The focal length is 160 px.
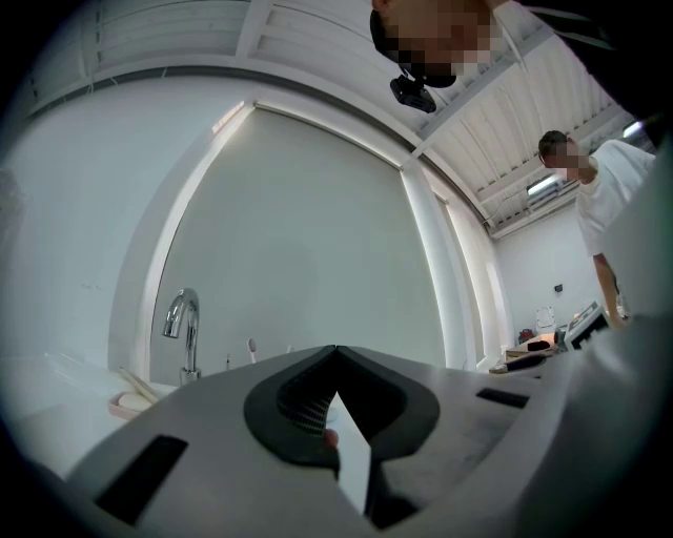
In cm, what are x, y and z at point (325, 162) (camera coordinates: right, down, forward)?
(-6.7, -71.8, 96.4)

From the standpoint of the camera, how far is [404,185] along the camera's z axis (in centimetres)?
140.4

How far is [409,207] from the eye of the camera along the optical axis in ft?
4.210

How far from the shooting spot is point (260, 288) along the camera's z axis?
549 millimetres

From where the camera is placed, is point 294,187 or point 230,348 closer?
point 230,348

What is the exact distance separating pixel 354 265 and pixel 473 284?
1.652 metres

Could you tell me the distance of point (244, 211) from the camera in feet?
2.003

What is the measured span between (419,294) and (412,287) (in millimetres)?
74

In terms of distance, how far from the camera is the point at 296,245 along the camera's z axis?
26.45 inches

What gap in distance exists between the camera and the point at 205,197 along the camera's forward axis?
1.785 ft

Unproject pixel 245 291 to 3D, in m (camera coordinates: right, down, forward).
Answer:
(-0.321, 0.087, 0.521)

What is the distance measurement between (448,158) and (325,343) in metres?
2.427

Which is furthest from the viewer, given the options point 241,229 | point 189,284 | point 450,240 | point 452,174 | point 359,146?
point 452,174

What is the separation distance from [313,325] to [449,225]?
197.8 cm

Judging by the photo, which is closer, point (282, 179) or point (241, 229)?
point (241, 229)

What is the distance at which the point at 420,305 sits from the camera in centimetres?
92.0

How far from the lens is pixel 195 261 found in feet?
1.525

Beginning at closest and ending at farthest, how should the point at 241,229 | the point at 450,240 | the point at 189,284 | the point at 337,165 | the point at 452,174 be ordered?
the point at 189,284 < the point at 241,229 < the point at 337,165 < the point at 450,240 < the point at 452,174

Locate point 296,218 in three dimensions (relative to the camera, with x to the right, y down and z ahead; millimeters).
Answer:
(-185, -233, 717)

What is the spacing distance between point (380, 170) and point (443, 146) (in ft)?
3.454

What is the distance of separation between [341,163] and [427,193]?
807 millimetres

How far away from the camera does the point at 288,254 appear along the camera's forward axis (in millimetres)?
643

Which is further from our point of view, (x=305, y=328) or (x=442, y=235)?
(x=442, y=235)
